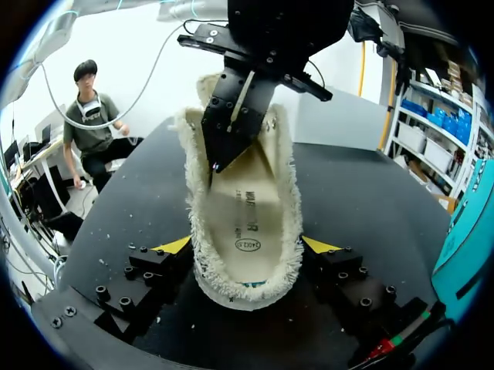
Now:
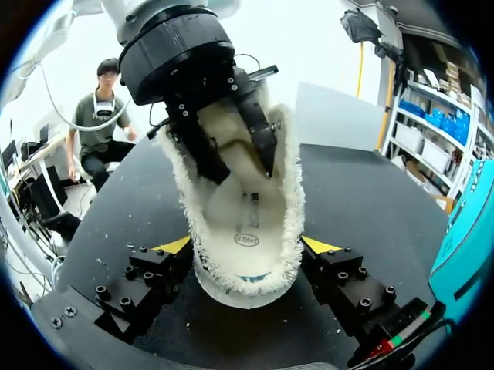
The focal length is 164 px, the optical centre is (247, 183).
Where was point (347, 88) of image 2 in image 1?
[349, 87]
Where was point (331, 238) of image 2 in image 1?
[332, 238]
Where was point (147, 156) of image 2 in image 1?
[148, 154]
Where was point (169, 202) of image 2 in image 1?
[168, 202]
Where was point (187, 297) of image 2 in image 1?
[188, 299]
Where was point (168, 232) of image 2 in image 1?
[168, 233]
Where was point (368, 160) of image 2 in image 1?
[371, 160]
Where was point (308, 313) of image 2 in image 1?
[310, 314]
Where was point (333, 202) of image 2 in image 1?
[335, 202]
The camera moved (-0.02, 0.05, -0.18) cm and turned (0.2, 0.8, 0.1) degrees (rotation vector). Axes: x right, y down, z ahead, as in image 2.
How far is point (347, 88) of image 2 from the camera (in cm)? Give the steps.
In image 1: (349, 87)
Lens distortion: too large to triangulate
Estimated depth ≈ 146.7 cm
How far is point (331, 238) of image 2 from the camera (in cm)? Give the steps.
In image 1: (332, 238)
Lens distortion: too large to triangulate
Estimated depth ≈ 14.0 cm
